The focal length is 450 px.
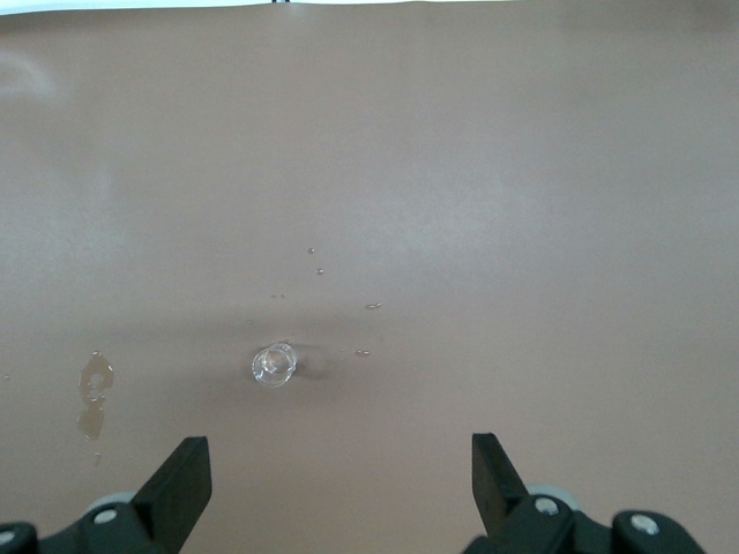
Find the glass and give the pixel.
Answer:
(274, 365)

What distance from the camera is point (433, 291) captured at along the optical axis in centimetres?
62.8

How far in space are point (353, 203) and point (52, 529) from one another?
63.1cm

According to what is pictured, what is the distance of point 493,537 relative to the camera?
3.41 inches

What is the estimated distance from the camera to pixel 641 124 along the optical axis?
2.041ft

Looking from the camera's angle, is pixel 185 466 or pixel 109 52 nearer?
pixel 185 466

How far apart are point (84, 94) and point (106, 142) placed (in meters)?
0.07

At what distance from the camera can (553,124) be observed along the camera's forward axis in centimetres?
62.1

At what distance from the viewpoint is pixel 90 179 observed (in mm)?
616

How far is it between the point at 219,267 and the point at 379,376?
0.27 metres

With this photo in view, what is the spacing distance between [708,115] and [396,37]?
0.45 meters

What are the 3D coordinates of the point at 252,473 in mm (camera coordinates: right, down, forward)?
(-171, 278, 633)

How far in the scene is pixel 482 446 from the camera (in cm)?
14.7

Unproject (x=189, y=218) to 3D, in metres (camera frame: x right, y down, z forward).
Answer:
(-0.254, -0.084, 0.620)

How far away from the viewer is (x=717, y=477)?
2.104 ft

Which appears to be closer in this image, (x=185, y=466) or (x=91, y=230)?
(x=185, y=466)

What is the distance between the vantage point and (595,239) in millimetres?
627

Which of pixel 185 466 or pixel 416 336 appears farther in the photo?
pixel 416 336
